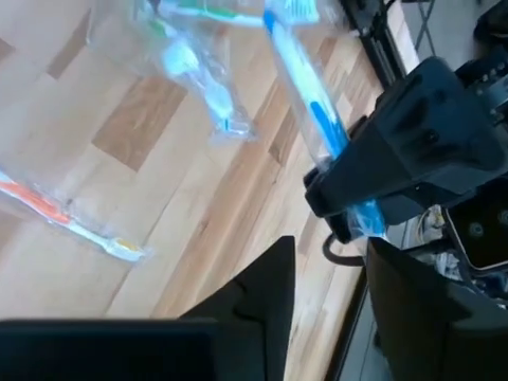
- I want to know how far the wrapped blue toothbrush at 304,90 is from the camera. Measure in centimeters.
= 15.0
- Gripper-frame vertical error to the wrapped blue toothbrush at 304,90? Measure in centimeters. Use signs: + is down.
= -4.4
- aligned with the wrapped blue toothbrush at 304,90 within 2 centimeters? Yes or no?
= no
